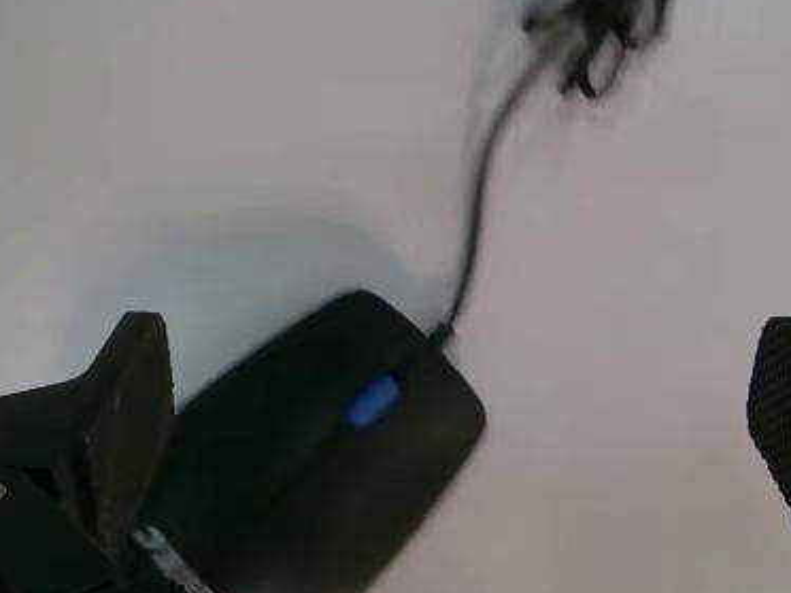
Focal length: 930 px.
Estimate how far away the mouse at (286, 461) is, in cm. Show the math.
True size ≈ 5.8 cm
Endpoints: (209, 384), (388, 563)
Apparent size = √((388 - 209)² + (563 - 384)²) = 253 px
Distance from the camera = focal length · true size / apparent size = 930 · 5.8 / 253 = 21.3 cm
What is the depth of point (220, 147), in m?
0.247
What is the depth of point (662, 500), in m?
0.238
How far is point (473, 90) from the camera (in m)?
0.259
